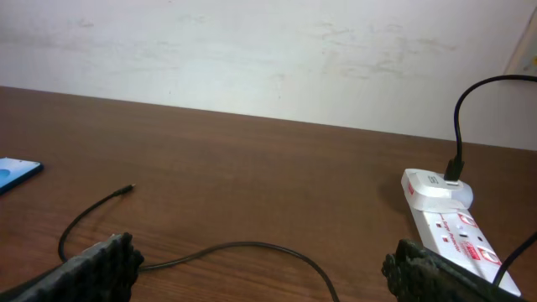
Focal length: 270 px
Prompt: To center the gripper on the socket at pixel (449, 226), go left or right?
Response: Right!

Prompt: The socket at pixel (449, 226) is how far from the camera?
Response: Maybe 31.1 centimeters.

